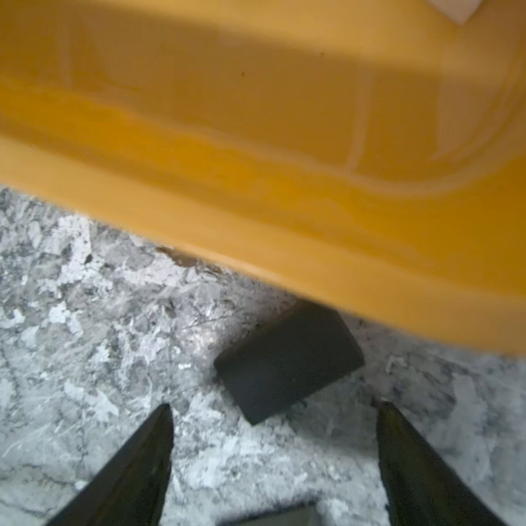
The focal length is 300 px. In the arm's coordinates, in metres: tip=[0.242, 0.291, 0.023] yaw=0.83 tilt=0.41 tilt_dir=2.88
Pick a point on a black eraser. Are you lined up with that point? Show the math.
Black eraser: pixel (287, 359)
Going straight down, the gripper lands at: (280, 417)
Gap right in the image ≈ 0.003 m
Gap up in the image ≈ 0.019 m
Image right, in the arm's axes = (cos(yaw), sin(yaw)) = (cos(0.83), sin(0.83)) = (0.675, 0.738)
Image up, in the arm's axes = (-sin(yaw), cos(yaw)) = (-0.738, 0.675)
Move = gap right × image right + gap up × image up = 0.003 × (0.675, 0.738) + 0.019 × (-0.738, 0.675) = (-0.012, 0.015) m
New position = tip + move = (0.242, 0.291) + (-0.012, 0.015) = (0.230, 0.306) m
Distance to move = √((-0.012)² + 0.015²) = 0.019 m
Lined up (within 0.02 m)? 0.019 < 0.02, so yes
